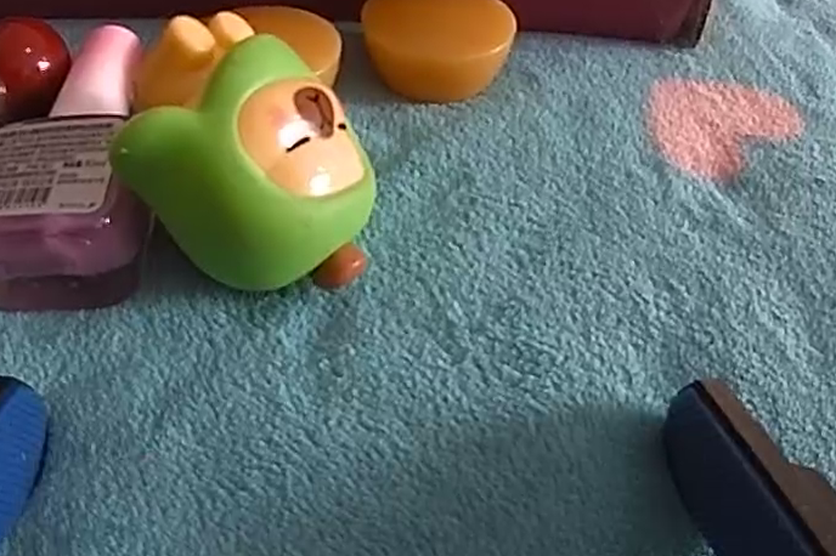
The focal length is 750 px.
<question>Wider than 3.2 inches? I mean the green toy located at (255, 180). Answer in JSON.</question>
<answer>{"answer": false}</answer>
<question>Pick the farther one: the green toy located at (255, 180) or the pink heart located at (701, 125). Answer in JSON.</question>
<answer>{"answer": "pink heart"}</answer>
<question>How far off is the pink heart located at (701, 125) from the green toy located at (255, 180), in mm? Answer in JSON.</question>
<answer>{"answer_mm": 119}</answer>
